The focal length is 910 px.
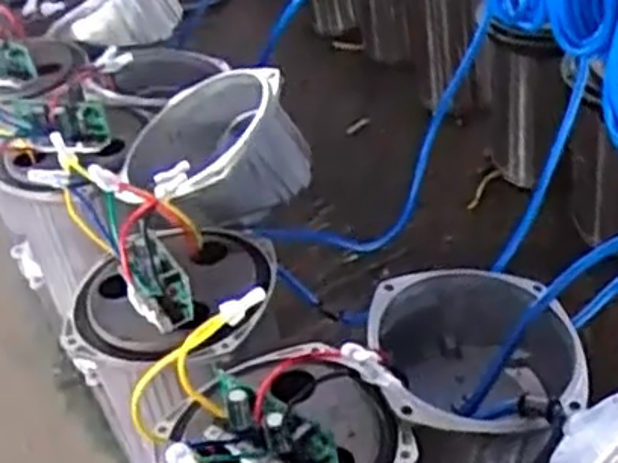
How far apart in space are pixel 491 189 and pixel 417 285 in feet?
1.563

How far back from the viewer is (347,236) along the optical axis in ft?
3.189

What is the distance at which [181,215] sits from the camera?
0.662 metres

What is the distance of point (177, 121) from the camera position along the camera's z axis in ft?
2.576

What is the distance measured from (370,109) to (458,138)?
156 mm

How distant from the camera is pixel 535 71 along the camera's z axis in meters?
0.970

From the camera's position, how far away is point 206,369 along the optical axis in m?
0.590

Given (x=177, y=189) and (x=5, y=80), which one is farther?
(x=5, y=80)

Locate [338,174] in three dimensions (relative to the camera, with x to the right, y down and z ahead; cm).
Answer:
(3.6, -6.9, 110.7)

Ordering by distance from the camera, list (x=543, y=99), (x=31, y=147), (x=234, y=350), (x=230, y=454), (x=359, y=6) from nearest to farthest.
(x=230, y=454)
(x=234, y=350)
(x=31, y=147)
(x=543, y=99)
(x=359, y=6)

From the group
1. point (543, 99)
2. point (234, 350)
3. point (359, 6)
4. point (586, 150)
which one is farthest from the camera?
point (359, 6)

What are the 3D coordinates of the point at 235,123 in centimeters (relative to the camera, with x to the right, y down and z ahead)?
(-5.9, -8.9, 75.6)

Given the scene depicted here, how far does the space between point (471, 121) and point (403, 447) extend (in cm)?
76.8

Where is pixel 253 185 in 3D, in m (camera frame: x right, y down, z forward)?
(-0.039, -0.033, 0.661)

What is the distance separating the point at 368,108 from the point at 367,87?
3.6cm

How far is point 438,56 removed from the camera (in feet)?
3.741

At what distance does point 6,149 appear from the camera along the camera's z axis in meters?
0.784

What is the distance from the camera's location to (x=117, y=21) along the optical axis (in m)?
0.960

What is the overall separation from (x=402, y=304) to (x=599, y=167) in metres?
0.407

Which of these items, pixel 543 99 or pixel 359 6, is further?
pixel 359 6

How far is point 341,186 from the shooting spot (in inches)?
43.32

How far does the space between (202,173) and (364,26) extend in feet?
2.574

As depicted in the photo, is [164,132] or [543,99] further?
[543,99]
